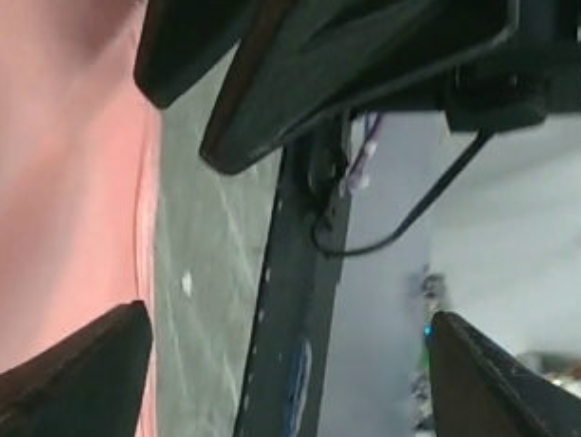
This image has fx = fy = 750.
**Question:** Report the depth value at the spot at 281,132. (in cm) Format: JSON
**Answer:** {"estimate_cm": 17.2}

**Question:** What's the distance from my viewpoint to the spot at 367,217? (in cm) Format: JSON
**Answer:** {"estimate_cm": 55.1}

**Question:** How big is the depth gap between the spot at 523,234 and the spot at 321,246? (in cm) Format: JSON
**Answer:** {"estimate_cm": 106.1}

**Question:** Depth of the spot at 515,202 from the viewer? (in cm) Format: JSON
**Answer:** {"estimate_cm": 140.5}

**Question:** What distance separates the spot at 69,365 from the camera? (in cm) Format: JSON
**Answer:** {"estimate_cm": 10.7}

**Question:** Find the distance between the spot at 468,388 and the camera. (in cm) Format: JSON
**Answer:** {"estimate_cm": 10.9}

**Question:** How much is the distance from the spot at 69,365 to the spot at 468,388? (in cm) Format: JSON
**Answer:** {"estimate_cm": 5.8}

